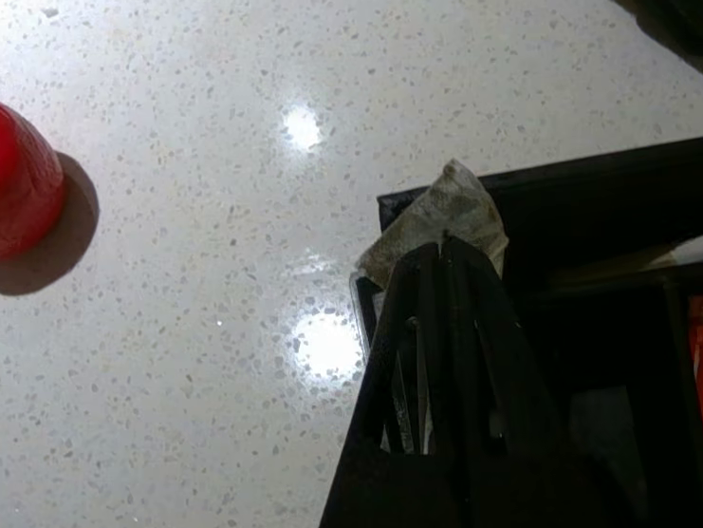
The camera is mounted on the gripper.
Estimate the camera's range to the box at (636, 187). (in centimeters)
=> It's about 18.8 centimeters away.
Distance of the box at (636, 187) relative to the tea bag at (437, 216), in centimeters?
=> Roughly 6.7 centimeters.
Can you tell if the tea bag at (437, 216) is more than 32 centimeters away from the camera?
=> No.
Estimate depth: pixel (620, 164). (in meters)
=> It's 0.183 meters away.
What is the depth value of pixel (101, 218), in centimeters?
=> The camera is 32.4 centimeters from pixel (101, 218).
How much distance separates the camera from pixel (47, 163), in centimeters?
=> Depth: 30.3 centimeters.
